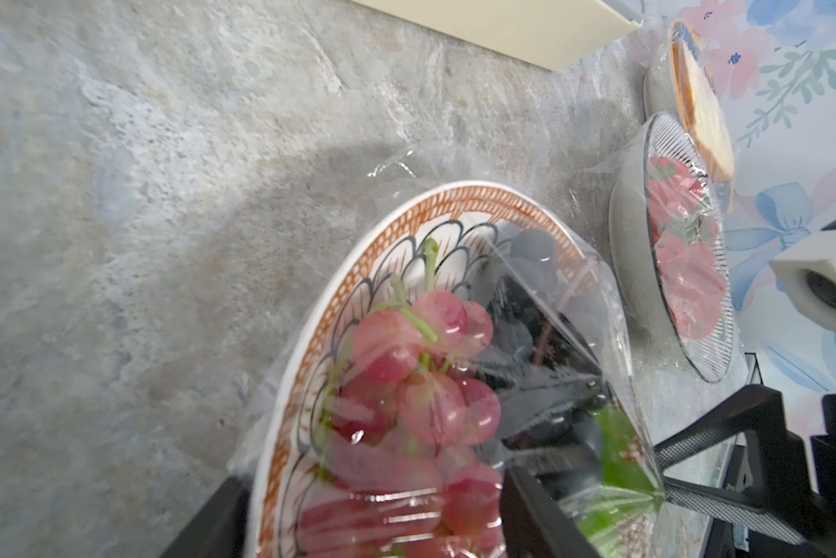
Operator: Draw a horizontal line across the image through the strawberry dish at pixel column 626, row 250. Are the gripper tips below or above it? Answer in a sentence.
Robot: In the image, the gripper tips are below the strawberry dish at pixel column 626, row 250.
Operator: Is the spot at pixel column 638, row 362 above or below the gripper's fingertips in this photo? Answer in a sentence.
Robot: In the photo, the spot at pixel column 638, row 362 is above the gripper's fingertips.
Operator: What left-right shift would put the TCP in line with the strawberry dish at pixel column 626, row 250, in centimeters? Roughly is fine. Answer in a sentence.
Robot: The TCP must translate sideways to align with the strawberry dish at pixel column 626, row 250, by 17 cm to the right.
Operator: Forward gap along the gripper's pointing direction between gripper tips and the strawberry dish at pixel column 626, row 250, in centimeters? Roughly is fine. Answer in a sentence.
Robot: Looking down the gripper's axis, the fingertips are behind the strawberry dish at pixel column 626, row 250 by 19 cm.
